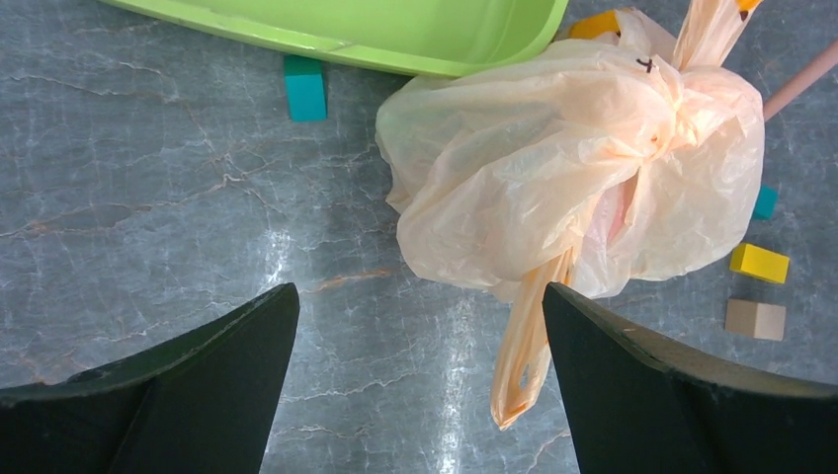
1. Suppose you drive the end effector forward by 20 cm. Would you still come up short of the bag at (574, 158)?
no
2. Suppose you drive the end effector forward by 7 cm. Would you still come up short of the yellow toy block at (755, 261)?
yes
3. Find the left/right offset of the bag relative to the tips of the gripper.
right 7.0 cm
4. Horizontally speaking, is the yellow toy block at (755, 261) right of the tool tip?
yes
